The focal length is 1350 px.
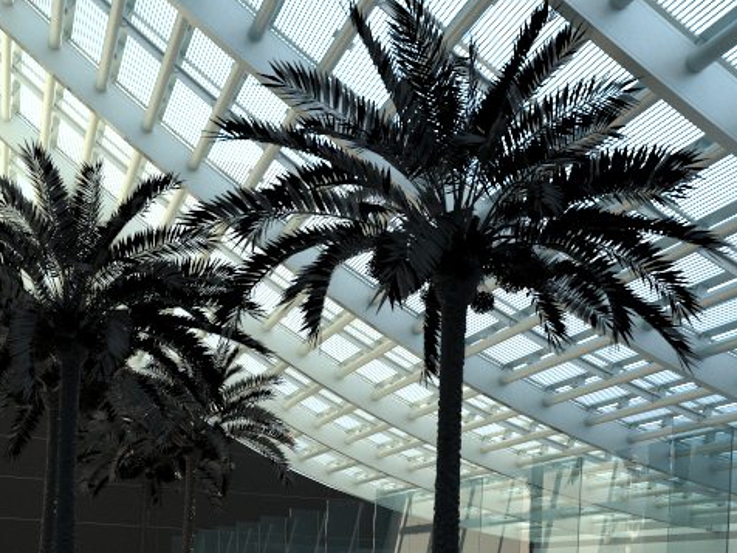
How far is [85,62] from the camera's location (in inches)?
981

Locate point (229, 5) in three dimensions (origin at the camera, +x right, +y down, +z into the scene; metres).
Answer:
(-1.76, -3.40, 19.30)

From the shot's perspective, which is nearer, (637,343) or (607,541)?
(607,541)

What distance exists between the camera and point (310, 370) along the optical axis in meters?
31.1

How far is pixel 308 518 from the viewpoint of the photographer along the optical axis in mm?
23428

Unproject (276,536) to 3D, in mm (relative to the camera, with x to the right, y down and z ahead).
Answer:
(-1829, 4942, 26050)

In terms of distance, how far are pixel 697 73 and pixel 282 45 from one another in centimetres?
706

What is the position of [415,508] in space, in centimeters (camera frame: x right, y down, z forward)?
(60, 303, 1789)

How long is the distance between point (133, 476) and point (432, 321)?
82.5ft

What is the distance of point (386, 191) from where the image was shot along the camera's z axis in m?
13.2

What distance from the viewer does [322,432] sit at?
37088mm

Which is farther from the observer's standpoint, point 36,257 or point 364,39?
point 36,257

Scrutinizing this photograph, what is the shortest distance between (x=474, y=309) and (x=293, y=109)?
6.39m

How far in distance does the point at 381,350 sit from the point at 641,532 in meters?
16.4

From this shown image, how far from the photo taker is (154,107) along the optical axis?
23737 mm

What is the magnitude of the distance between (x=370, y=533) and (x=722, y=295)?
6.23 meters

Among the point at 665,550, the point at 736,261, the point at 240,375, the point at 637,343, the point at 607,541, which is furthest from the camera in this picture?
the point at 240,375

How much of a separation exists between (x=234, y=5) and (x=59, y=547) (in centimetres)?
744

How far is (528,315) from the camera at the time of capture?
2293 cm

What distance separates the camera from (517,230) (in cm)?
1297

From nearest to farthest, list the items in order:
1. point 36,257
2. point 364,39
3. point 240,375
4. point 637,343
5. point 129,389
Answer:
point 364,39 < point 36,257 < point 637,343 < point 129,389 < point 240,375

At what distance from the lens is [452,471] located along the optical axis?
42.5 feet

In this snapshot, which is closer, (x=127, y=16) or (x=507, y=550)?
(x=507, y=550)
